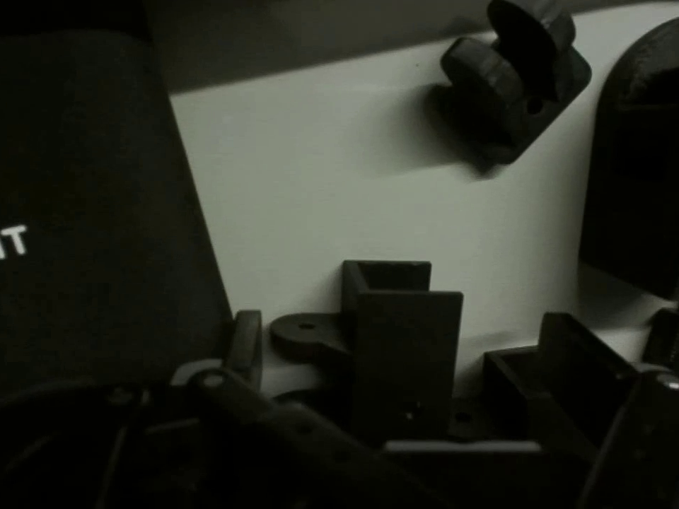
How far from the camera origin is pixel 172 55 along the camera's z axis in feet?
0.529

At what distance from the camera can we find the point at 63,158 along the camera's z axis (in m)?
0.137

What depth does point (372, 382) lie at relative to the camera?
160mm

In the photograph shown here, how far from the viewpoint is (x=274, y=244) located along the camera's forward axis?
0.593ft

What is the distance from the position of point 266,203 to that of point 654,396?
0.120m

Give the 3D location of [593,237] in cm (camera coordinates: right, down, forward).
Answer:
(8.7, -0.6, 18.6)

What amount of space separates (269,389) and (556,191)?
0.411 feet

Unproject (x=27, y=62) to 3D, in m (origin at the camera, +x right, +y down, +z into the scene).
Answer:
(-0.080, -0.049, 0.129)

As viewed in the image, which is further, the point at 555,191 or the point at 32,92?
the point at 555,191

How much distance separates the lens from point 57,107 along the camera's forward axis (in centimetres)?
13.3

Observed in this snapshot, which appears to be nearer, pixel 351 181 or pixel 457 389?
pixel 351 181

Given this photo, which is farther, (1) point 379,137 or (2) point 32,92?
(1) point 379,137

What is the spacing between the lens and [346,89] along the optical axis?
17.0cm

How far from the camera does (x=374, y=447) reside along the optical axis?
16.6cm

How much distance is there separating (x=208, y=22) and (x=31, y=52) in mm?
54

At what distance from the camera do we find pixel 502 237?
0.190 metres

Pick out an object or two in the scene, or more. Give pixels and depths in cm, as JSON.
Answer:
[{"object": "black IFIXIT case", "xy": [26, 177], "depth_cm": 13.6}, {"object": "black U-shaped bracket", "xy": [404, 346], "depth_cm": 15.8}, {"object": "small black clip", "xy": [506, 85], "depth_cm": 14.2}]

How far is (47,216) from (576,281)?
0.179 meters
